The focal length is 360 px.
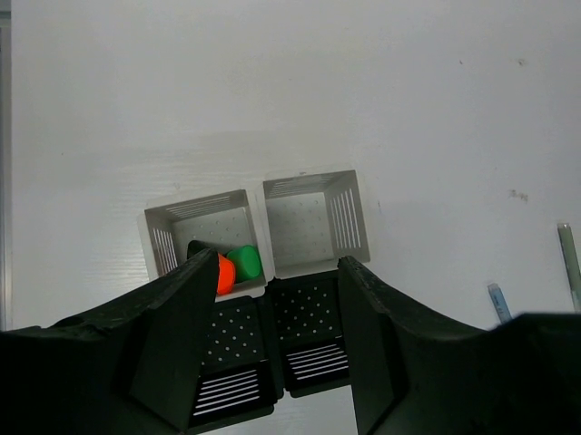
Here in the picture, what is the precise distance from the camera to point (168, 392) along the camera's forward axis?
92mm

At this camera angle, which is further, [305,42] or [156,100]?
[305,42]

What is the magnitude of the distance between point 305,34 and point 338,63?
49 mm

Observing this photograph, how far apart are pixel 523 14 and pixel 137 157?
1.628ft

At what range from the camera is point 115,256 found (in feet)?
1.143

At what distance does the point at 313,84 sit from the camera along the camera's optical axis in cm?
39.5

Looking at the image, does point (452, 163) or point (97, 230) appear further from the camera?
point (452, 163)

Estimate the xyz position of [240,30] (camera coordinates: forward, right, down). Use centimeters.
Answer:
(38.9, -5.5, -20.9)

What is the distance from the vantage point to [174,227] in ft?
1.164

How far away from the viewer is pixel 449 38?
1.398 feet

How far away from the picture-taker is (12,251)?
1.103 feet

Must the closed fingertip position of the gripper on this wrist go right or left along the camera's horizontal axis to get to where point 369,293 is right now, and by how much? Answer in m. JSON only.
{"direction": "right", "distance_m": 0.027}

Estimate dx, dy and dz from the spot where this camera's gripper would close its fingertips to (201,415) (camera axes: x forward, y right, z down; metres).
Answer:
(0.109, -0.059, 0.126)

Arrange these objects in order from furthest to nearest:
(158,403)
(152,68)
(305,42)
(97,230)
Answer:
1. (305,42)
2. (152,68)
3. (97,230)
4. (158,403)

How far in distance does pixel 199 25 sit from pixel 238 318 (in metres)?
0.314

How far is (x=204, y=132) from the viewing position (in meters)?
0.373

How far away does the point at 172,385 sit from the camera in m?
0.094

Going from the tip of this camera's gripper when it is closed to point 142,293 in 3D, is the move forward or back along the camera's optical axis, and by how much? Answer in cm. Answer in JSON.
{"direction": "back", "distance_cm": 5.2}

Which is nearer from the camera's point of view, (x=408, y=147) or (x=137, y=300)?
(x=137, y=300)

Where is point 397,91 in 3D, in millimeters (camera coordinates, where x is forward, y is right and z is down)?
(409, 123, -149)

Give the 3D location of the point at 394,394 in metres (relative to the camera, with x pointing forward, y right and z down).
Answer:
(0.066, 0.019, 0.033)

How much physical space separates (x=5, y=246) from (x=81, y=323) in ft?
1.183

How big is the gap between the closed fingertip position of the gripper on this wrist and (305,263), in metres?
0.223

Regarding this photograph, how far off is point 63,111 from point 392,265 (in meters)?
0.376

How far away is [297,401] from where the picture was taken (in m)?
0.359

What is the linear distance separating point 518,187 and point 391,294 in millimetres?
409

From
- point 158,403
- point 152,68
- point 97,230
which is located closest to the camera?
point 158,403
